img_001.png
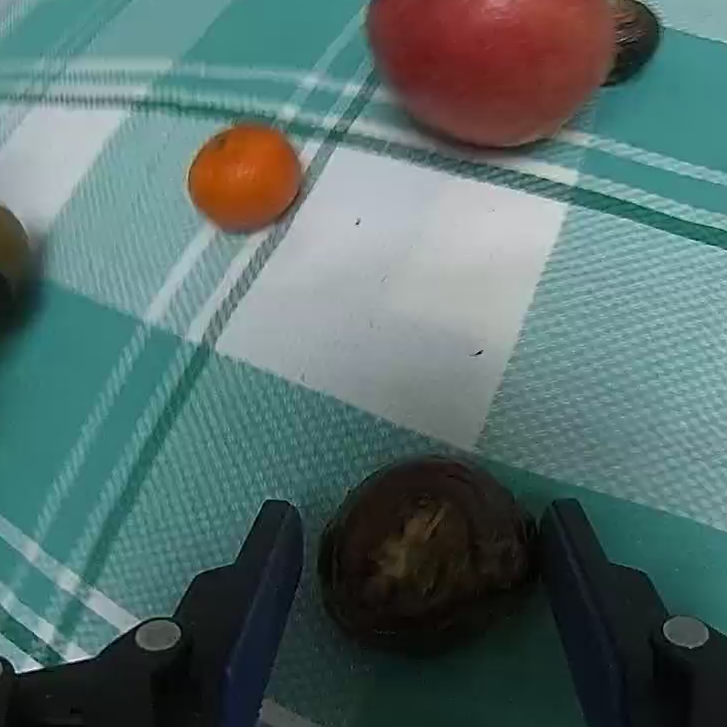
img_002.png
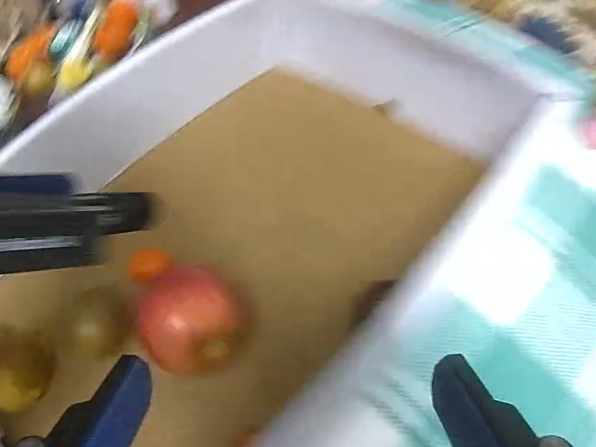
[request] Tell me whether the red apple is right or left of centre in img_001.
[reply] right
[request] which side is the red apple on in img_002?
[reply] left
